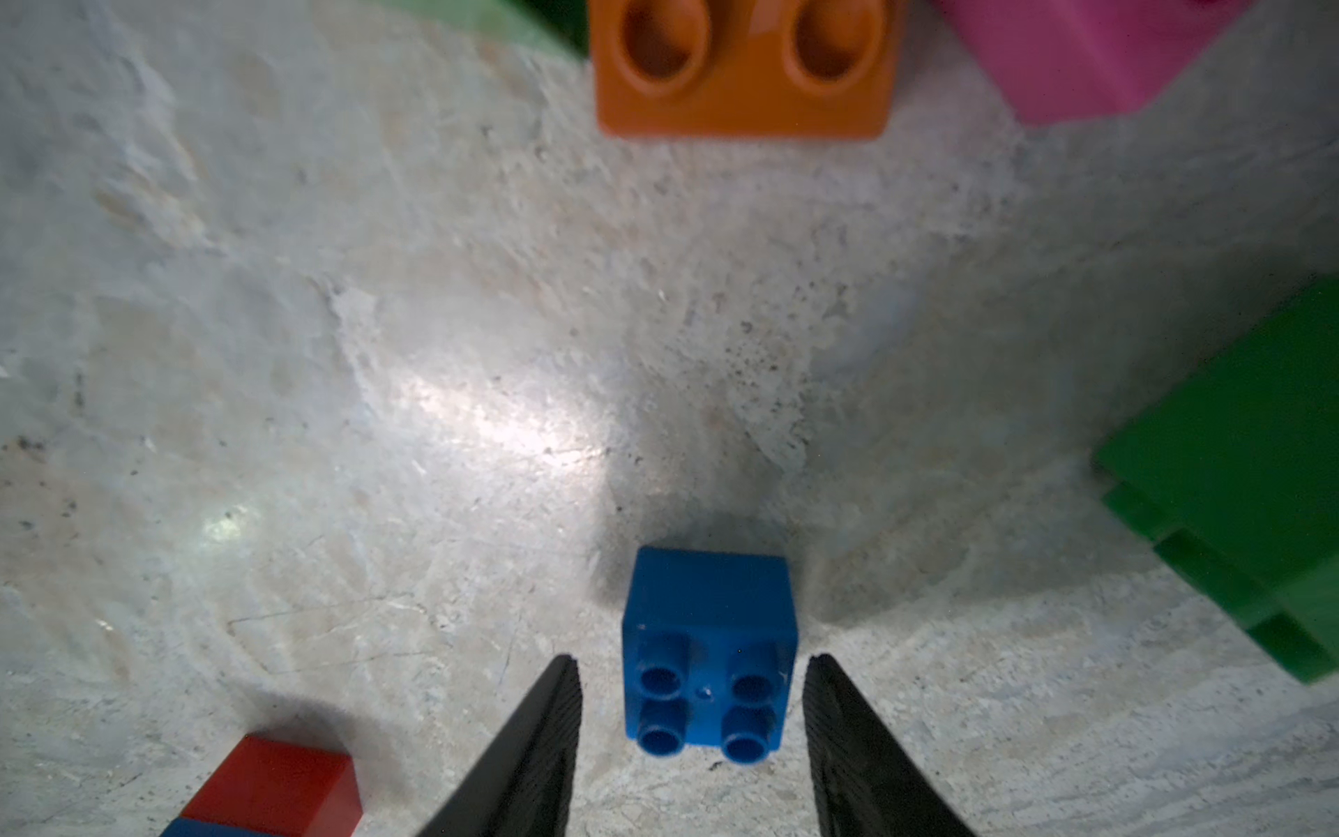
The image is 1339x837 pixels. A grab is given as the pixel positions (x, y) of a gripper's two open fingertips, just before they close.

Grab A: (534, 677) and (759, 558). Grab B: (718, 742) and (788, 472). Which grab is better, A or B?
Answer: B

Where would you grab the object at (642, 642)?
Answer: [[583, 617], [834, 632]]

